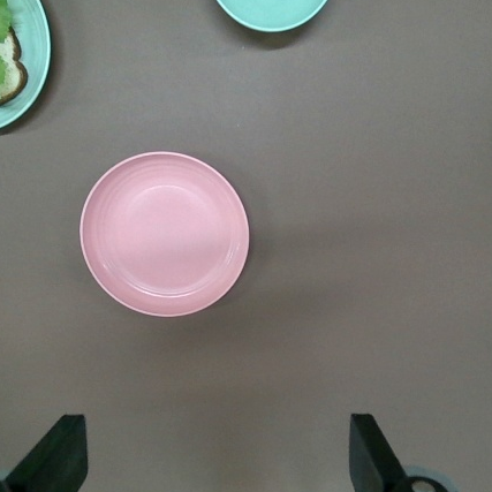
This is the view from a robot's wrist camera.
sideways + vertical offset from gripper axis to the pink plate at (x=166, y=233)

left: 90 mm, up: 55 mm

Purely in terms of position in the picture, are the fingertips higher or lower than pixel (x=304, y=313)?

lower

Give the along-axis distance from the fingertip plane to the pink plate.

391 mm

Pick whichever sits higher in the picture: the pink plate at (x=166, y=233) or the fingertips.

the pink plate at (x=166, y=233)

